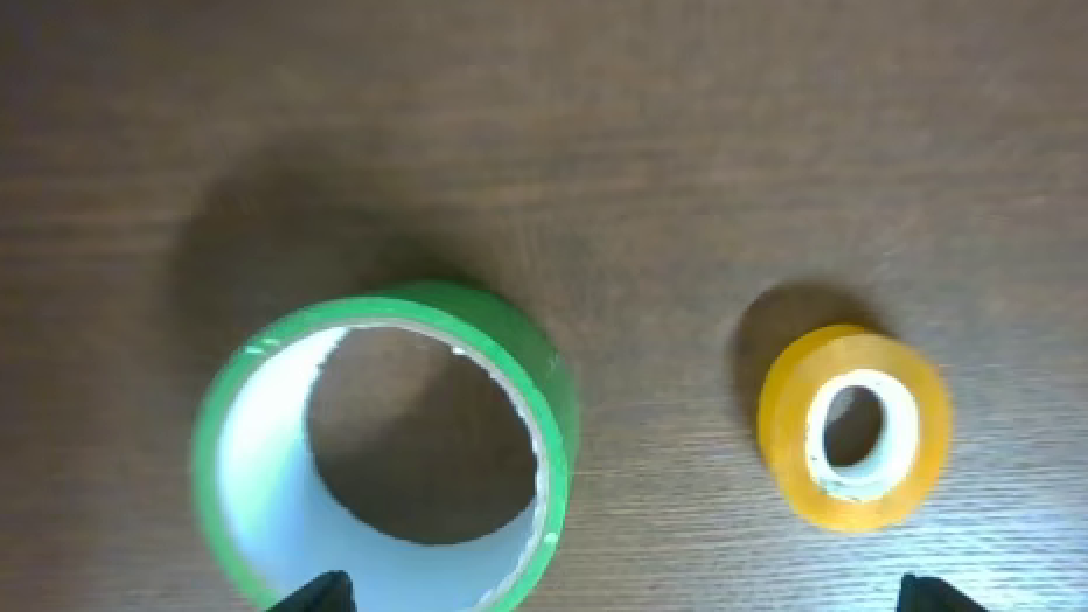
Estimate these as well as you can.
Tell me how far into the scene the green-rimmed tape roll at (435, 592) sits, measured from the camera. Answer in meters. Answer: 0.204 m
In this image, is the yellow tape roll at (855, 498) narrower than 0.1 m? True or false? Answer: true
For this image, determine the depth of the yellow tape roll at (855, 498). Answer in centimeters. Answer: 21.7 cm
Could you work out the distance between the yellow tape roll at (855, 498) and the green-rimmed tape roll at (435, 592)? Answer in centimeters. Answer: 12.0 cm
